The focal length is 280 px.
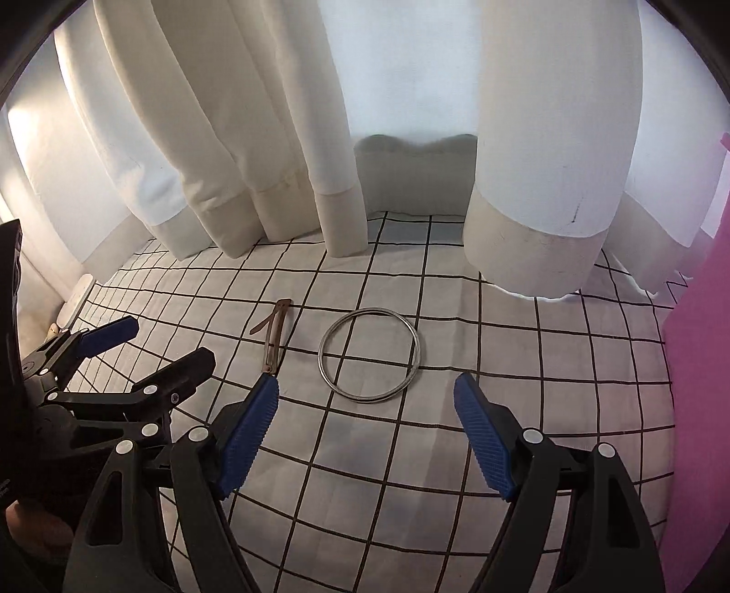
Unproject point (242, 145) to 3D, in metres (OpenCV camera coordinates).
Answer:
(-0.107, -0.142, 0.196)

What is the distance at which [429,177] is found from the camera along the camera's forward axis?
0.789 feet

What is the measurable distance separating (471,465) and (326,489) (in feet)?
0.29

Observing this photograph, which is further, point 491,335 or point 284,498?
point 491,335

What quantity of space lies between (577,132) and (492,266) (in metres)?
0.12

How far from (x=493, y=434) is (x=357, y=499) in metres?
0.10

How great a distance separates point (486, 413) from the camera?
3.37 inches

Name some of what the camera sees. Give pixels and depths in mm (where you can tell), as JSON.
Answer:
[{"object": "brown hair clip", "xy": [273, 335], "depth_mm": 218}, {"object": "thin silver bangle", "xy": [368, 355]}]

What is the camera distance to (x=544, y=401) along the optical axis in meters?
0.15

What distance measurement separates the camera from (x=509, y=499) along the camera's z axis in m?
0.06

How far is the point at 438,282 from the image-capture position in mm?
218

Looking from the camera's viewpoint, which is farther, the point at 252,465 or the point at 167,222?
the point at 167,222

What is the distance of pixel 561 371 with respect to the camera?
15.8cm

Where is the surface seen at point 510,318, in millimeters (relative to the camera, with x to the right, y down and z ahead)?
(107, 6, 189)

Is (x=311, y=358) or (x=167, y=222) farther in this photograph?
(x=167, y=222)

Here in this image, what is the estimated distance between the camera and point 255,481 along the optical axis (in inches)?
5.96

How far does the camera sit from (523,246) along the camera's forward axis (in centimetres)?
15.7

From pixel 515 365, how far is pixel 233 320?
23.3 cm
